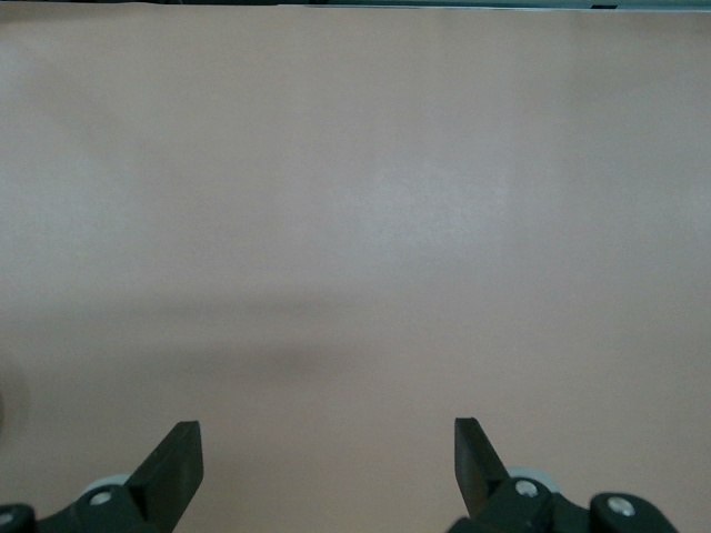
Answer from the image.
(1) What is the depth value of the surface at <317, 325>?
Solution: Somewhere near 63.0 centimetres.
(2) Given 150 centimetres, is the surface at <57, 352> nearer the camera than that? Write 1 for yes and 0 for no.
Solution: 1
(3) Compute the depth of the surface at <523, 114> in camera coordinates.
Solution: That's 62.1 centimetres.
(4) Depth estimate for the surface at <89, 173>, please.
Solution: The camera is 61.6 centimetres from the surface at <89, 173>.
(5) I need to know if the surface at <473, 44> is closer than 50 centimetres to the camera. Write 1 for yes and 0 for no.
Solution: 0
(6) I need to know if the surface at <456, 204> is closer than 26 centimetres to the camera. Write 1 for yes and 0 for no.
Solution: 0
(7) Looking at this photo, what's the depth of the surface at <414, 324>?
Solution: Roughly 63.2 centimetres.
